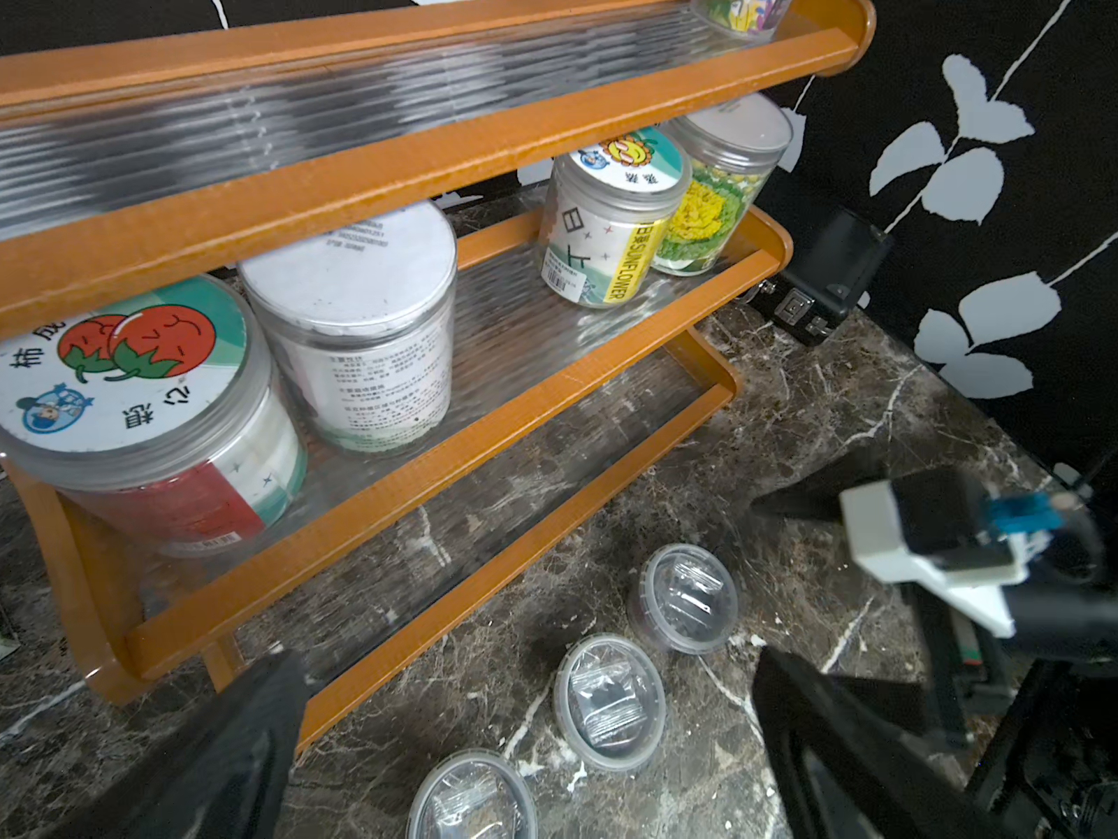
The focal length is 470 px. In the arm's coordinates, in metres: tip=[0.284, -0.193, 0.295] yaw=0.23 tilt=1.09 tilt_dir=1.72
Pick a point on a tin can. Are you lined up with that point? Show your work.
Tin can: pixel (619, 184)
Going straight down, the gripper lands at: (466, 735)
Offset right in the picture ≈ 0.056 m
Offset up in the picture ≈ 0.231 m
Picture right, in the arm's axes = (cos(yaw), sin(yaw)) = (cos(0.23), sin(0.23)) = (0.974, 0.228)
Picture up, in the arm's axes = (-sin(yaw), cos(yaw)) = (-0.228, 0.974)
Move = offset right × picture right + offset up × picture up = 0.056 × (0.974, 0.228) + 0.231 × (-0.228, 0.974) = (0.002, 0.238) m
Goal = tip + move = (0.284, -0.193) + (0.002, 0.238) = (0.286, 0.045) m
Distance to move = √(0.002² + 0.238²) = 0.238 m
Lined up (within 0.02 m)? 0.238 ≥ 0.02, so no
